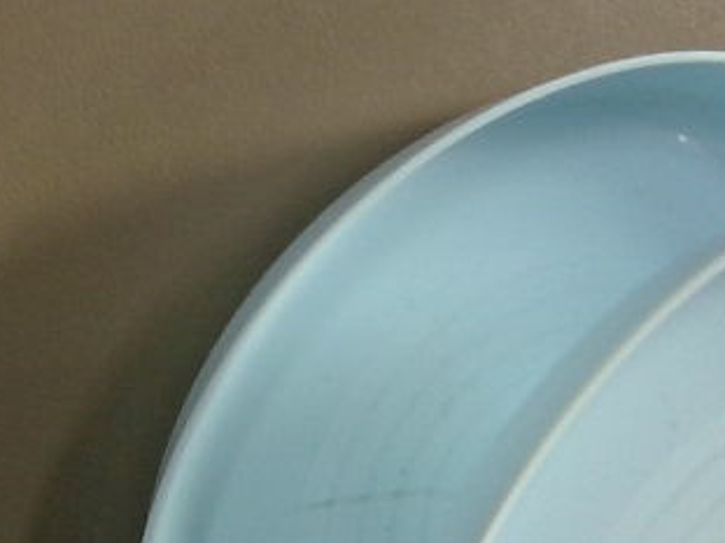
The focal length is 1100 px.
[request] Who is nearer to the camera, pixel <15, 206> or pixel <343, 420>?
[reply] From the camera's viewpoint, the closer of pixel <15, 206> and pixel <343, 420> is pixel <15, 206>.
